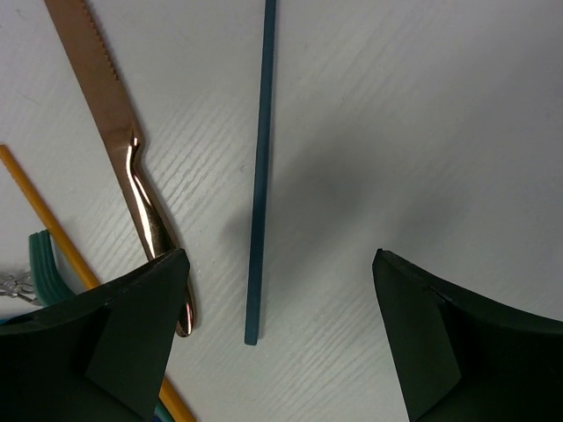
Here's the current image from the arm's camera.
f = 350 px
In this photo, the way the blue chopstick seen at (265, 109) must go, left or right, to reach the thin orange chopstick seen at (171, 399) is left.
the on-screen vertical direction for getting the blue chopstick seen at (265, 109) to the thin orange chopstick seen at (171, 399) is down
